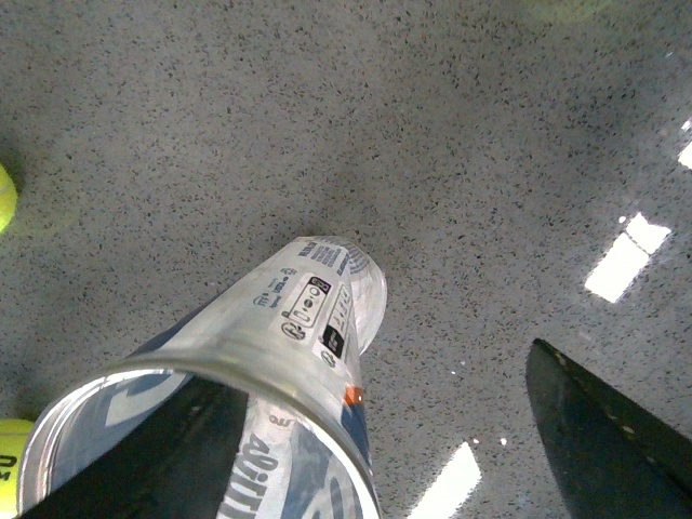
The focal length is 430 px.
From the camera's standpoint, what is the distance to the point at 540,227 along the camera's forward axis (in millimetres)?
268

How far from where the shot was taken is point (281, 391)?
8.1 centimetres

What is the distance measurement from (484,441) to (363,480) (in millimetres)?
246

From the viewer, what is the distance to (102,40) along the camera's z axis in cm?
27.3

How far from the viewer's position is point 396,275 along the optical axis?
280mm

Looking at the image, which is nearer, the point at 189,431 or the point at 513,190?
the point at 189,431

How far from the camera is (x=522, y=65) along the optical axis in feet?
0.829

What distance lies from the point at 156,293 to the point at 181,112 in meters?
0.122

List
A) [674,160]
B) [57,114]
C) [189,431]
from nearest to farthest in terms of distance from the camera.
[189,431]
[674,160]
[57,114]

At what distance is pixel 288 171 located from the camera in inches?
10.83

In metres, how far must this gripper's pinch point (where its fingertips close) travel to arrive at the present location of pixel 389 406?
0.211

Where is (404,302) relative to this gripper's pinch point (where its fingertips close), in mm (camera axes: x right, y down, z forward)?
(30, 2, 182)

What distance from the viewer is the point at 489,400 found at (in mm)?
291

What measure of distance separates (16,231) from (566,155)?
0.369 meters

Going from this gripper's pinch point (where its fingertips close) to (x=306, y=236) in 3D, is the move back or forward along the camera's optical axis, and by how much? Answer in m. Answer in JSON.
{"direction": "forward", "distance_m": 0.179}

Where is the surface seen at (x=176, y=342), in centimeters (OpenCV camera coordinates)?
(-3.6, 1.6, 9.1)

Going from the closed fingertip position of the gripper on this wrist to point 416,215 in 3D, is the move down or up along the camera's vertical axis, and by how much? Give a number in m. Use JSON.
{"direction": "up", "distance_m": 0.053}

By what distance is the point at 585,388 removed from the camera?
8.1 centimetres

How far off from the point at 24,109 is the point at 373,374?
0.966 ft

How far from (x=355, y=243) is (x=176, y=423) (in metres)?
0.215

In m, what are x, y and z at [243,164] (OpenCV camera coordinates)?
(-0.065, -0.065, 0.277)

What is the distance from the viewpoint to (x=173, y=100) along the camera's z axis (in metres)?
0.275

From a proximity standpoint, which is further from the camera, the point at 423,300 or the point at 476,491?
the point at 476,491

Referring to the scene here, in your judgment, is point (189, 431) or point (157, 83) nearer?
point (189, 431)

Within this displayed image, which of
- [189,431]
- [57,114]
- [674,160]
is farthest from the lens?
[57,114]

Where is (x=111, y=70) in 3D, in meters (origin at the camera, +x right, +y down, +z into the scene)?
(-0.151, -0.126, 0.276)

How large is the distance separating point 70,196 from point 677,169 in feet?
1.275
